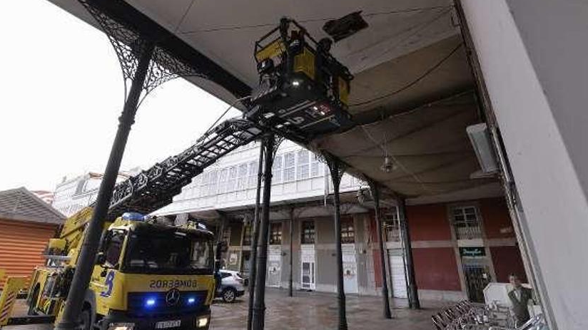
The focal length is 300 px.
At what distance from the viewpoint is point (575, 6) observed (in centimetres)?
65

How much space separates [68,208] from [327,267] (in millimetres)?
41184

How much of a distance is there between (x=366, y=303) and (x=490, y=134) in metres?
14.8

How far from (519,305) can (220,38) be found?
8.99 metres

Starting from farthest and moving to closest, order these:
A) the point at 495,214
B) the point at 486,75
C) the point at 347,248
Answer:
the point at 347,248, the point at 495,214, the point at 486,75

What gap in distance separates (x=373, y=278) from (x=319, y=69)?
62.3ft

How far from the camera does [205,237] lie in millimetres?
7509

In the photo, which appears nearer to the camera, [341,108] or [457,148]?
[341,108]

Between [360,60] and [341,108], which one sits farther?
[360,60]

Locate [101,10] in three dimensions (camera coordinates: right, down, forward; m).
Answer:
(-3.31, -2.67, 5.11)

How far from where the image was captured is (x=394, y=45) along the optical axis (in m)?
5.76

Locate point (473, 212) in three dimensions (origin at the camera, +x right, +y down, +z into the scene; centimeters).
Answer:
(1058, 278, 1786)

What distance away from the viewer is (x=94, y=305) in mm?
5885

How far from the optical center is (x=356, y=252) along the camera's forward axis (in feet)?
70.9

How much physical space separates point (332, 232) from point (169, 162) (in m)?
16.5

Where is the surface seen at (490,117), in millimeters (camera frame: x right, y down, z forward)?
(2383, -572, 3679)

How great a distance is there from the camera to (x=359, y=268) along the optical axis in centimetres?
2114

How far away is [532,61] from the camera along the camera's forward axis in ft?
1.97

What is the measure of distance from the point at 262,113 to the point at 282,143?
18.2 m

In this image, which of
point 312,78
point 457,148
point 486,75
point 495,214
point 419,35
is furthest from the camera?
point 495,214

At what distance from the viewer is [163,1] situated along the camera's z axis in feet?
17.6

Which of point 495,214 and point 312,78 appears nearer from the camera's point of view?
point 312,78

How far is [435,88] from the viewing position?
6.93 m
